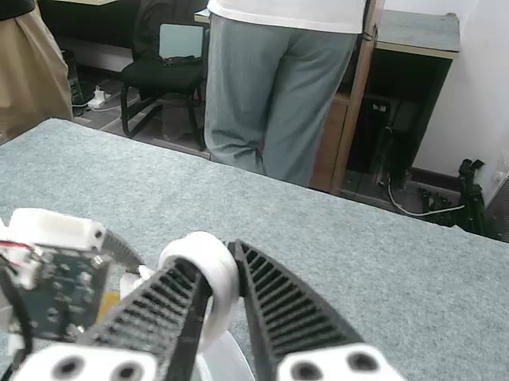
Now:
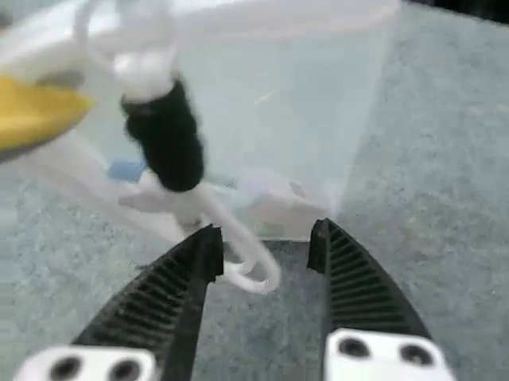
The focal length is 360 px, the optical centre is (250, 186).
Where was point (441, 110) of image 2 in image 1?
[323, 256]
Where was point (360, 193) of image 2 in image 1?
hidden
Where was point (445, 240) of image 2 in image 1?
hidden
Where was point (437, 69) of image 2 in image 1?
[320, 230]
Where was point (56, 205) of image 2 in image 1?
hidden
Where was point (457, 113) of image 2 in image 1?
[332, 257]
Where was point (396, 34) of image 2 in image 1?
[295, 208]
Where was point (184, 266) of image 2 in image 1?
on the gripper
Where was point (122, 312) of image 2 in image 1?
on the gripper
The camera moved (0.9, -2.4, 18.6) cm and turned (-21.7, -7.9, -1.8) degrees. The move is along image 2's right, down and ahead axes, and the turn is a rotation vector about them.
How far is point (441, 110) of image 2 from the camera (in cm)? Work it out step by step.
Same point in image 1: (323, 256)
Lens distortion: small
Corrected for the turn = (323, 256) rotated by (21.7, 7.9, 1.8) degrees = (377, 121)
Shift in x = 377 - 441 = -64 px
Pixels from centre = 377 - 250 = 127 px
Depth = (focal length * move right - pixels from centre * move ahead) / shift = (360 * 0.9 - 127 * 18.6) / (-64) = (324 - 2362.2) / (-64) = -2038.2 / (-64) = 31.8 cm
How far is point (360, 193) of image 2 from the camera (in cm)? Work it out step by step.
Same point in image 1: hidden, so can't triangulate
Depth by eye ≈ 28.5 cm
